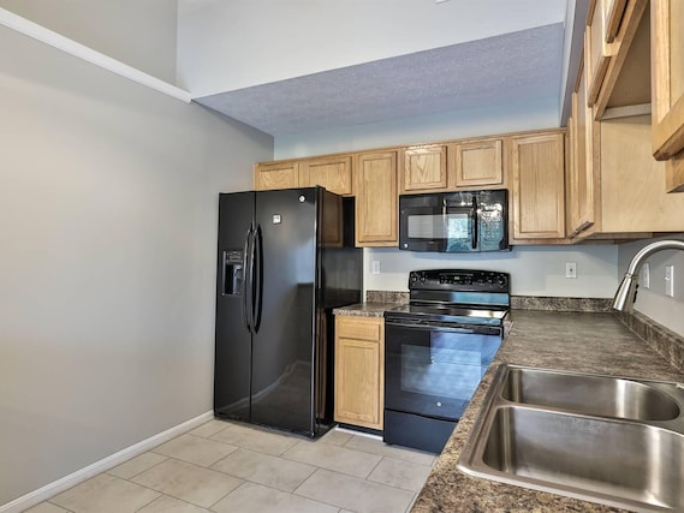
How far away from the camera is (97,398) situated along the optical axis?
233 centimetres

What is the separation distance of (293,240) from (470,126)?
1.65 meters

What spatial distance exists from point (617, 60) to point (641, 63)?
3.3 inches

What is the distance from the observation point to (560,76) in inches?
92.4

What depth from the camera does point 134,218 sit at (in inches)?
100

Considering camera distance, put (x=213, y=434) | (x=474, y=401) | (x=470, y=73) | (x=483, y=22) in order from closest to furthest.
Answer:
(x=474, y=401)
(x=483, y=22)
(x=470, y=73)
(x=213, y=434)

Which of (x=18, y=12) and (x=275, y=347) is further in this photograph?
(x=275, y=347)

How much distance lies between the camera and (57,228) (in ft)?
7.04

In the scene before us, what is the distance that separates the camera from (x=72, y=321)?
2214mm

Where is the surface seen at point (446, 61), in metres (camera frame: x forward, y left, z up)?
(2.24, -0.61, 1.14)

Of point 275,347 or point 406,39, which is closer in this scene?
point 406,39

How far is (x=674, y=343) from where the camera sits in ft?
4.20

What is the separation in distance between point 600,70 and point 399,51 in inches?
53.2

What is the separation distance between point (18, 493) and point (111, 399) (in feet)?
1.84

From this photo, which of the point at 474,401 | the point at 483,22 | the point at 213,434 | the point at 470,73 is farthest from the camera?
the point at 213,434

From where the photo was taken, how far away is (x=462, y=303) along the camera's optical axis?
292 centimetres

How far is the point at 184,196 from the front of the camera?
114 inches

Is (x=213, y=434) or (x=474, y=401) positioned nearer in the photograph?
(x=474, y=401)

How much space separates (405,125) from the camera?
327cm

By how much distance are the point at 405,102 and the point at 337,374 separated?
2095mm

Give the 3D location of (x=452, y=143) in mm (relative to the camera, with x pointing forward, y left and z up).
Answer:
(2808, -811, 826)

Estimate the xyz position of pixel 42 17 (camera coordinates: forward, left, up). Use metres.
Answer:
(2.18, 1.64, 1.31)

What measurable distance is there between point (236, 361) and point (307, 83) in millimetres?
2080
